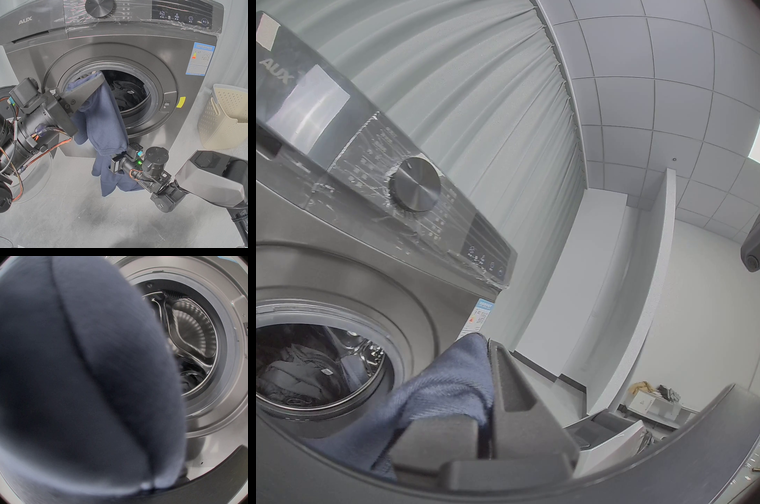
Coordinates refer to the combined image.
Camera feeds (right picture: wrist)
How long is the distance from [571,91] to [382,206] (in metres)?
2.33

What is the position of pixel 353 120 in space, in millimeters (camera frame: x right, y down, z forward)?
(-135, -122, 102)

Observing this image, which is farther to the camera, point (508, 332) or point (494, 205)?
point (508, 332)

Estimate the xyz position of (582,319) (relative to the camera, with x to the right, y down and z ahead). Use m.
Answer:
(1.040, 0.929, 2.393)

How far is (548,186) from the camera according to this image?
1745 millimetres

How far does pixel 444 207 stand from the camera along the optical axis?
21.9cm

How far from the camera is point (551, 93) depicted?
1.32m

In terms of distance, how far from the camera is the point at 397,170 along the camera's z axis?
0.15 m

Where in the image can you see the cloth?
[445,391]

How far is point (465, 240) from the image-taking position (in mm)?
263

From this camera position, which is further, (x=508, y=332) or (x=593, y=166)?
(x=593, y=166)

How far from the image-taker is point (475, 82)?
717 millimetres

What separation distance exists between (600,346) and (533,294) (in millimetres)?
1250

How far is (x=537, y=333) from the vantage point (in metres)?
2.45

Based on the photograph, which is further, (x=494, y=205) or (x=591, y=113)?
(x=591, y=113)

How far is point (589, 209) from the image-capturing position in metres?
2.93

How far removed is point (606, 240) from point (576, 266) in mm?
648

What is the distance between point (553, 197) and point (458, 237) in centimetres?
184.1
